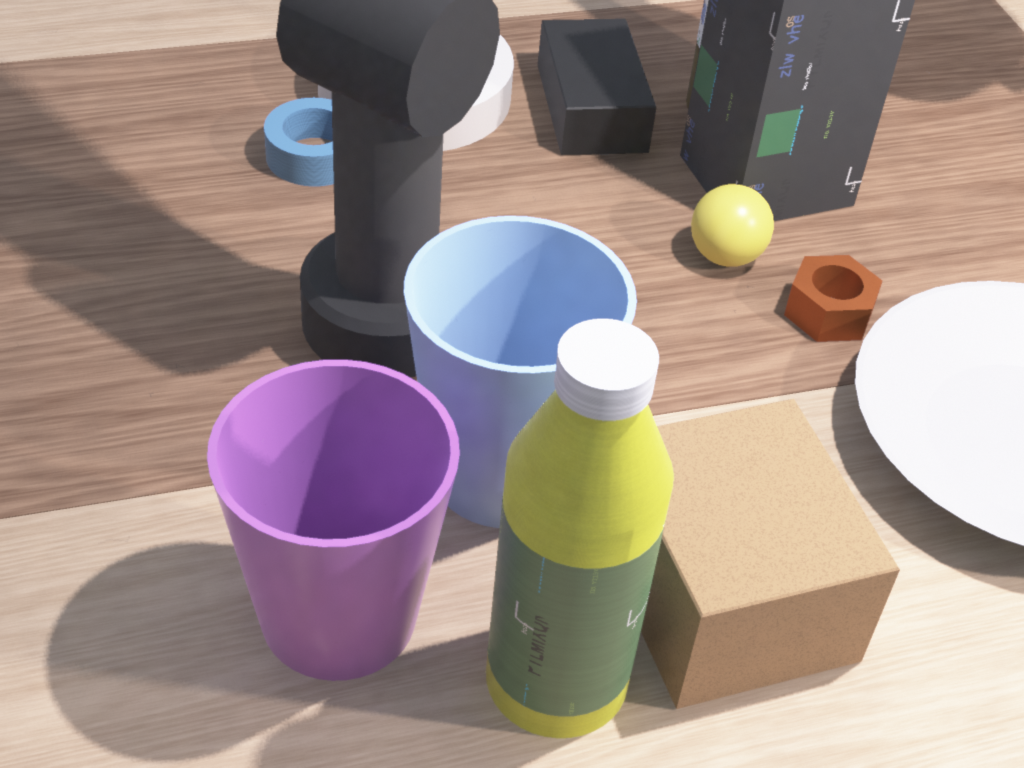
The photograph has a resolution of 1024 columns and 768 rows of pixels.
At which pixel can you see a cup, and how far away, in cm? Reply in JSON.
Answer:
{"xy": [504, 319], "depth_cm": 61.3}

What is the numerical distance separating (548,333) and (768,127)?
0.18m

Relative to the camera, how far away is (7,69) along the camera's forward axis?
0.81 metres

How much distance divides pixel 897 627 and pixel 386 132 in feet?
0.92

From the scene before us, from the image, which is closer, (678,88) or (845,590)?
(845,590)

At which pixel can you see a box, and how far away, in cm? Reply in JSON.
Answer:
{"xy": [595, 87], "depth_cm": 77.9}

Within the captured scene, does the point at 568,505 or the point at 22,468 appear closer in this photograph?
the point at 568,505

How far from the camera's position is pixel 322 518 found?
1.889ft

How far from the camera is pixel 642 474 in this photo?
17.91 inches

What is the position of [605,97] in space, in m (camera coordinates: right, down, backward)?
(0.049, -0.149, -0.774)

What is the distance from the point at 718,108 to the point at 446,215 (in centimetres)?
14.6

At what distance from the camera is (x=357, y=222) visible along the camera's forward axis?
0.62 metres

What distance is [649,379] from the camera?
433 mm

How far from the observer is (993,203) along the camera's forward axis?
30.85 inches

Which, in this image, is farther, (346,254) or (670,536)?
(346,254)

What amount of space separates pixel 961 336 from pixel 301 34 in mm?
336

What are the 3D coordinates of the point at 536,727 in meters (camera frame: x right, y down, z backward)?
(0.009, 0.125, -0.539)

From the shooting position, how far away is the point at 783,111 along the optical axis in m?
0.71

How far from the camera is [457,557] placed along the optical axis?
0.60 metres
